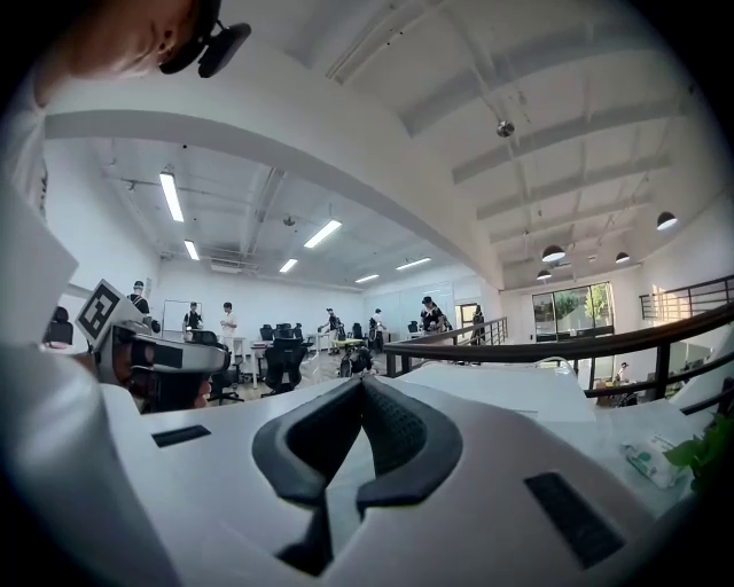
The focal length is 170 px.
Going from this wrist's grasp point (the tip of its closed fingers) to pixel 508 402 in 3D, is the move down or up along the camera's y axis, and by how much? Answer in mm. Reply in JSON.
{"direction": "down", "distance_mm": 157}

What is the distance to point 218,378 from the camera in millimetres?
1579

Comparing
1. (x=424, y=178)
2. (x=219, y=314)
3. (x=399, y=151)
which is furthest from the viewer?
(x=219, y=314)

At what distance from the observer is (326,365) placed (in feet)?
14.980

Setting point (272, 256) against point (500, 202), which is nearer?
point (500, 202)

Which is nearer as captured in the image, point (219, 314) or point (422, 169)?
point (422, 169)

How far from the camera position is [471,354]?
0.762 metres

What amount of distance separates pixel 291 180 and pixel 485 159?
11.228 ft

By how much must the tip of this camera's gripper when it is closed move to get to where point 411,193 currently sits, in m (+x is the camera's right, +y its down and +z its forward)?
(0.477, -1.023, 1.475)

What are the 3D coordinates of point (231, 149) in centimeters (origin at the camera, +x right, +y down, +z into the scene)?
(-78.7, -82.7, 69.8)

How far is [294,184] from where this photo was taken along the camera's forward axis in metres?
2.748

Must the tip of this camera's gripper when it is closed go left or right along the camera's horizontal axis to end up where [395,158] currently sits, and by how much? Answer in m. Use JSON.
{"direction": "right", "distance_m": 0.317}

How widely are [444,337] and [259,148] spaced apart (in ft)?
7.516

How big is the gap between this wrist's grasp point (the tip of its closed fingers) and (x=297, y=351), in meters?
2.138

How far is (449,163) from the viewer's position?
245.8 cm

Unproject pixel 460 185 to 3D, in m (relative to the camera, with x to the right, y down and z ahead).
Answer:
(1.880, -2.044, 2.838)

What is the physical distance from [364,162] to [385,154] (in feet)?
1.393

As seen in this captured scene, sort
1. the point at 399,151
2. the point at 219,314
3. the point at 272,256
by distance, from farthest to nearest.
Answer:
1. the point at 272,256
2. the point at 219,314
3. the point at 399,151

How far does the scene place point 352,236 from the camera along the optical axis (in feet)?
15.726

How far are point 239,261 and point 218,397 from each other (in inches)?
169.85

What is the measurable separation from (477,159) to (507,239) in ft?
9.467

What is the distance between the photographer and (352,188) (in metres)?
1.198

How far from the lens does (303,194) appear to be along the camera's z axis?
3069mm

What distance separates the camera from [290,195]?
3.025 meters

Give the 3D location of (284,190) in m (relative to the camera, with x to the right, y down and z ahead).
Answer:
(-1.514, -1.880, 2.874)

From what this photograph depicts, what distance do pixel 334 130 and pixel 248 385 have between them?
12.456 ft
